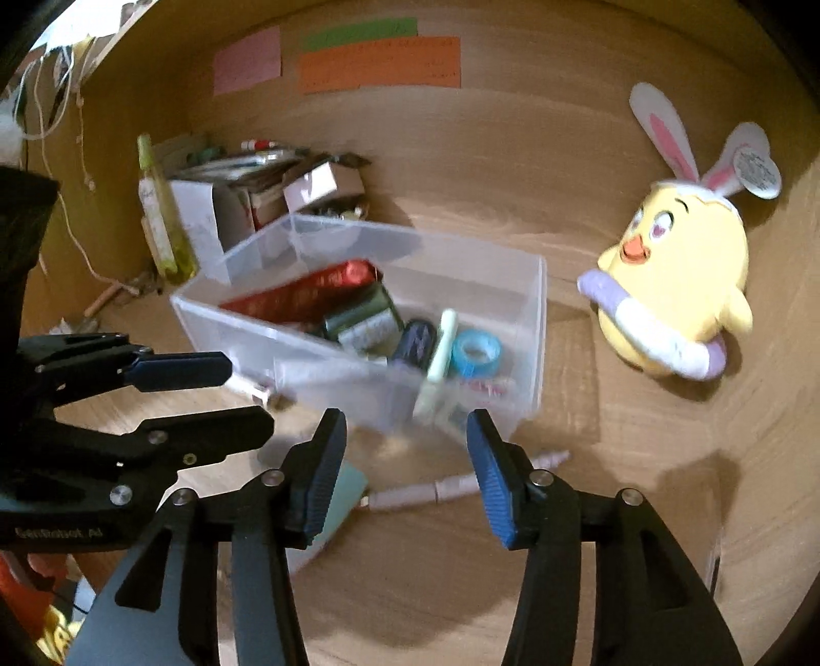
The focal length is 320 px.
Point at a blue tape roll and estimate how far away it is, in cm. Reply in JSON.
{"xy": [477, 354], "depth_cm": 24.3}
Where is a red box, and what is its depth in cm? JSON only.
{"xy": [308, 295], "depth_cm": 23.0}
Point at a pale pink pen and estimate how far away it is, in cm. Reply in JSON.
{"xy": [451, 490], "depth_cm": 16.8}
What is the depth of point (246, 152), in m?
0.37
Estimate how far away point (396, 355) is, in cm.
22.6
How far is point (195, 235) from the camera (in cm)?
32.9
